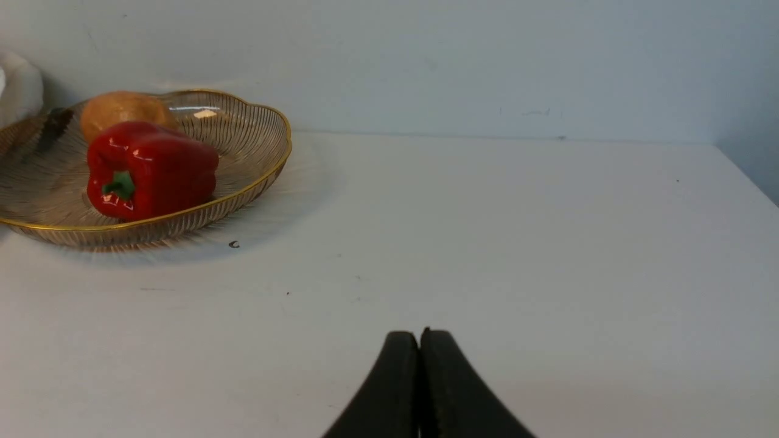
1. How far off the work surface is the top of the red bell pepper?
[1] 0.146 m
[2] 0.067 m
[2] 0.067 m
